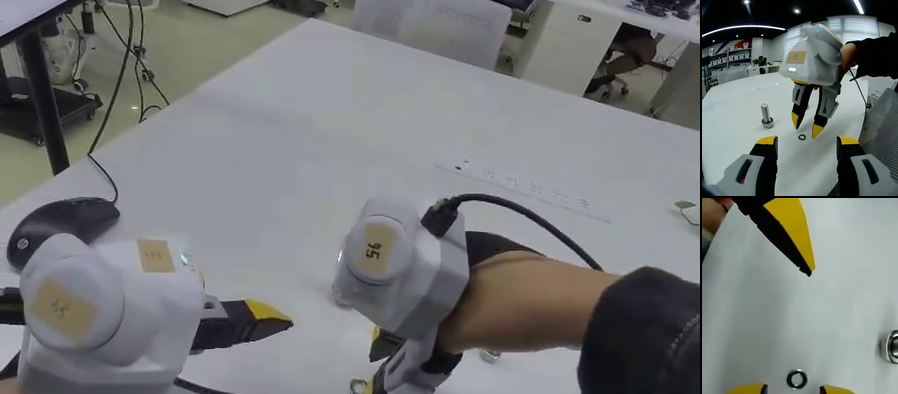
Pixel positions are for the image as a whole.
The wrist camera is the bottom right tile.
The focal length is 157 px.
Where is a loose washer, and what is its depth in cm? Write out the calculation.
Pixel: (796, 378)
Opposite edges: (786, 379), (807, 379)
Size in the image = 807 - 786 = 21 px
True size: about 1.9 cm
Distance = focal length * true size / size in the image = 157 * 1.9 / 21 = 14.2 cm
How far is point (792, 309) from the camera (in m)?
0.151
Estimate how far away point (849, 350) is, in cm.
14.4
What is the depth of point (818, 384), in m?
0.137
